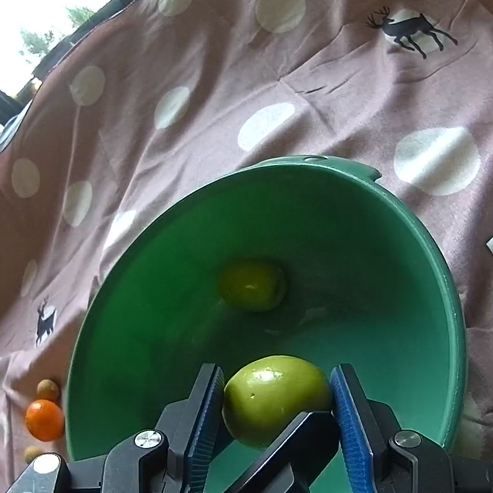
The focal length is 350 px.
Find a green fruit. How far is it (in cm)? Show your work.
Pixel: (249, 284)
Endpoints: (251, 260), (251, 311)
Apparent size = 311 − 260 = 51 px
Real size ≈ 3.2 cm
Distance from the camera = focal length × real size / apparent size = 350 × 3.2 / 51 = 22.0 cm
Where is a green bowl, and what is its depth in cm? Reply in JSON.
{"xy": [370, 299], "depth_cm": 18.4}
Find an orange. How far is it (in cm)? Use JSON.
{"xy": [43, 415], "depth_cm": 27.8}
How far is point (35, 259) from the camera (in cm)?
52.1
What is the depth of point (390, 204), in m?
0.125
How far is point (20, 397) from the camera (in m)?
0.338
